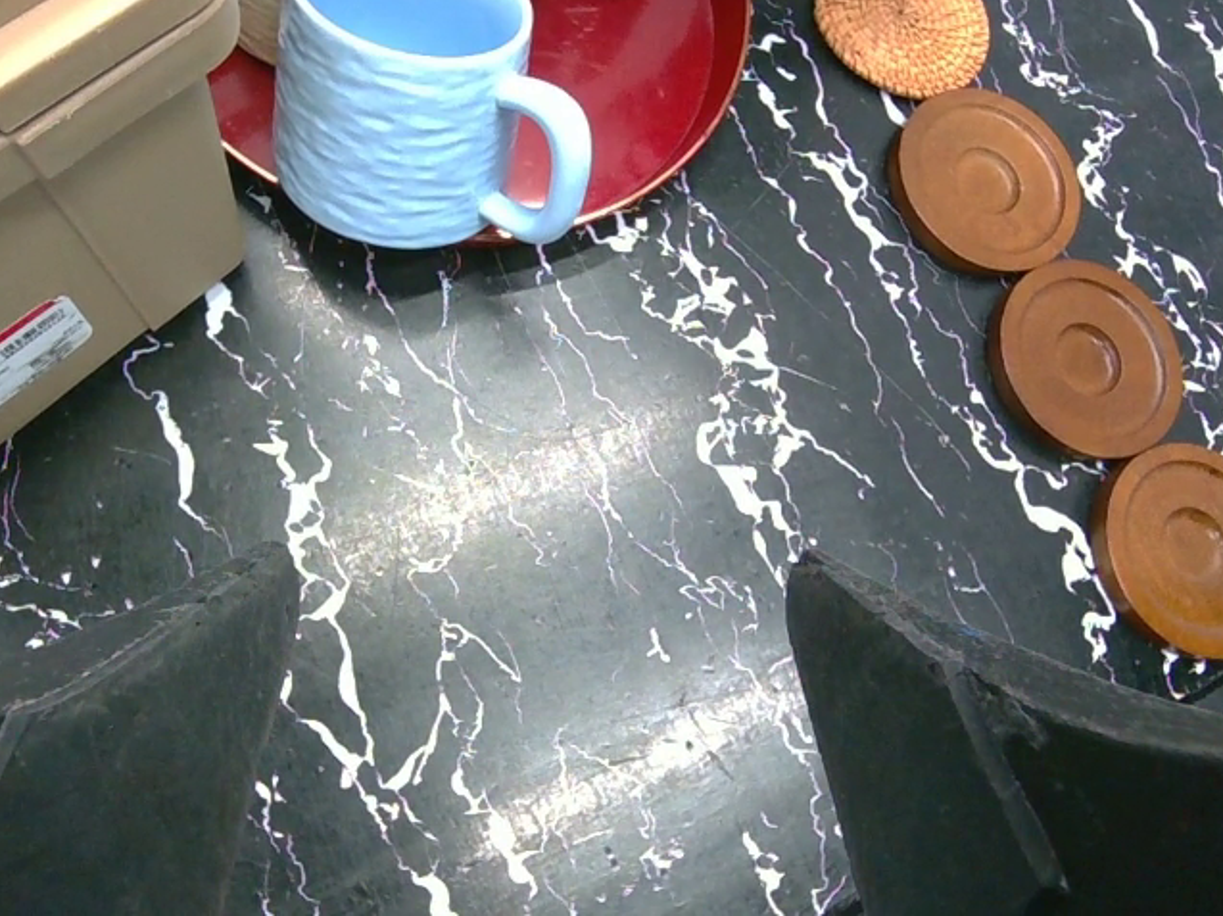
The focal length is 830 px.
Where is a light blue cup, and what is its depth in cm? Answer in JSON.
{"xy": [407, 91], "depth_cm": 28.7}
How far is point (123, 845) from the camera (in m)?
0.090
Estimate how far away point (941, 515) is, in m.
0.406
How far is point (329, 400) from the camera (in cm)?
36.3
